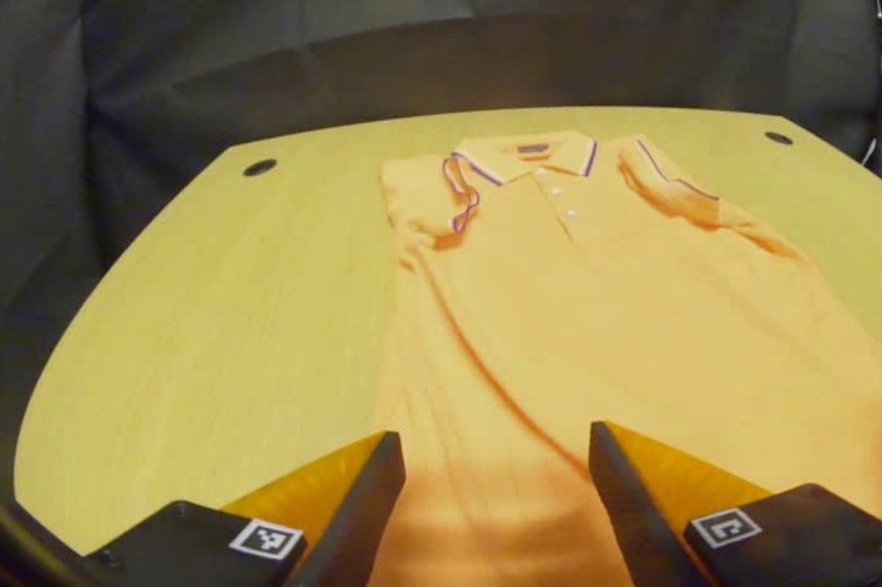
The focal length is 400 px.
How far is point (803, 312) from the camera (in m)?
0.242
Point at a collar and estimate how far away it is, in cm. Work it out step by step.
Location: (507, 155)
Edges: (468, 162), (597, 152)
Apparent span = sqrt((597 - 468)**2 + (162 - 152)**2) = 129 px
Real span ~ 15.6 cm
Depth = focal length * real span / apparent span = 400 * 15.6 / 129 = 48.4 cm
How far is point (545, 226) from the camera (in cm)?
35.5
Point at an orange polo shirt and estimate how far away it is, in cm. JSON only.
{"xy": [608, 299], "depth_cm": 27.8}
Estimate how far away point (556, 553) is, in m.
0.138
